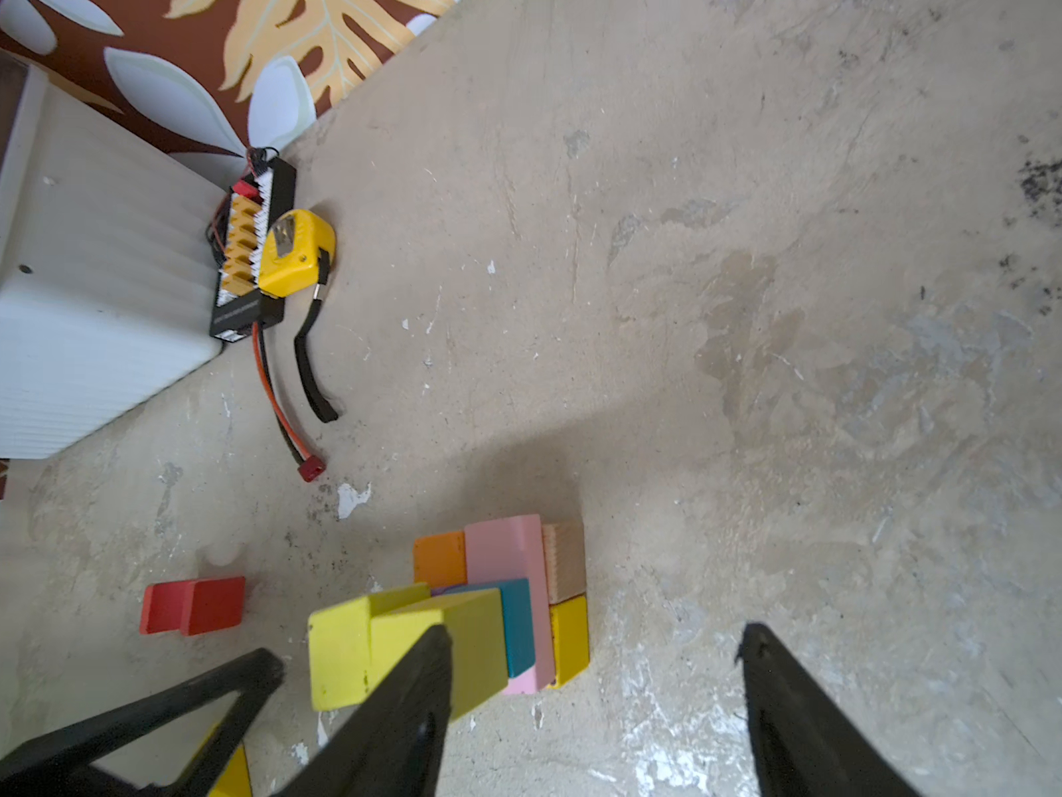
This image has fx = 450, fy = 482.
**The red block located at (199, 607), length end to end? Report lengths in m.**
0.066 metres.

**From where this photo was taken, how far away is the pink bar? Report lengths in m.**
0.180 metres.

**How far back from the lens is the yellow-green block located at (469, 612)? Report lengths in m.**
0.138 metres.

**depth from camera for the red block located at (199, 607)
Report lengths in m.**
0.287 metres.

